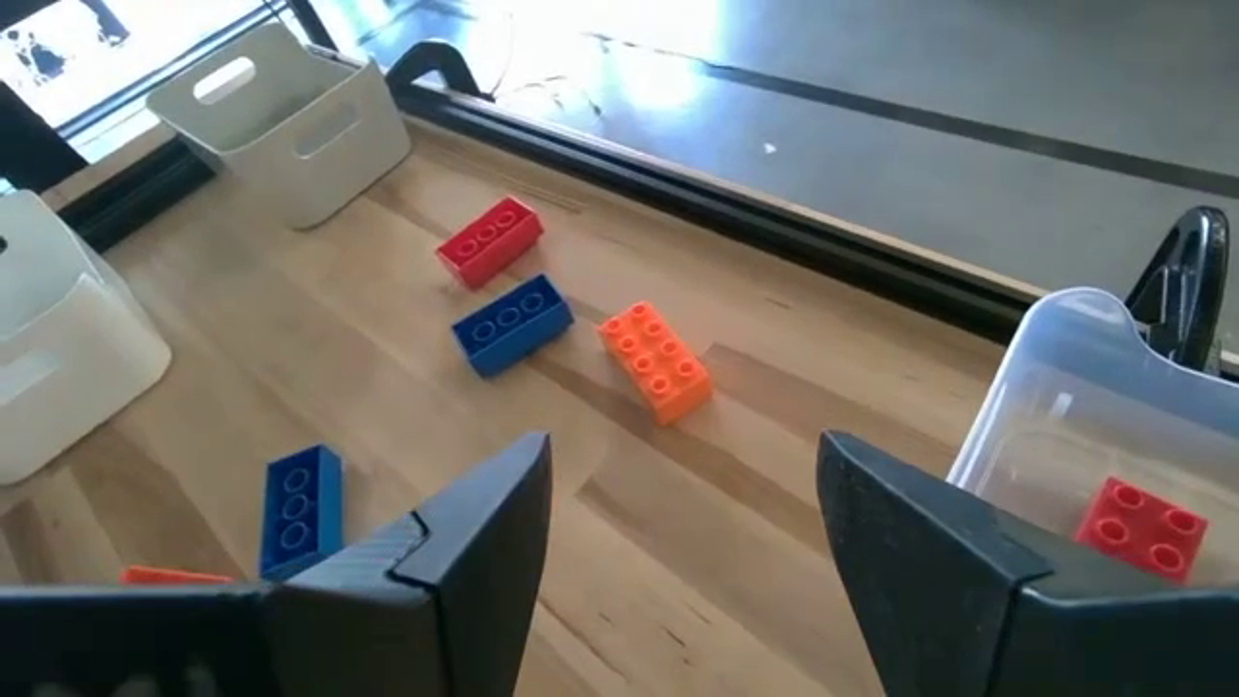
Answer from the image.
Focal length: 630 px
- the blue block at [523, 320] width: 1.5in
- the orange block at [668, 374] width: 1.2in
- longest extent of the blue block at [523, 320]: 2.6in
- the blue block at [523, 320] vs the red block at [1137, 529] nearer camera: the red block
